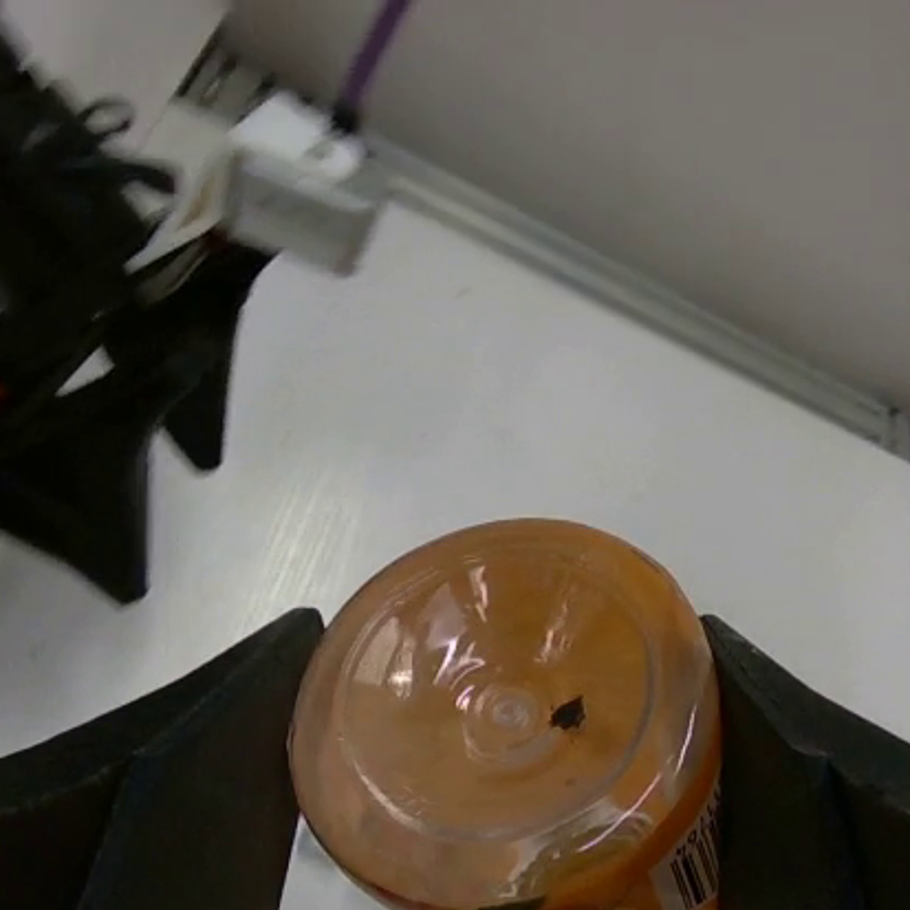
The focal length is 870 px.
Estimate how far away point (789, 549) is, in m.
0.70
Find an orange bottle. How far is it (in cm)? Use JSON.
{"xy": [510, 761], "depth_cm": 10.9}
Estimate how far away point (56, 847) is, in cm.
6.8
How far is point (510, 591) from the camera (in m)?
0.13
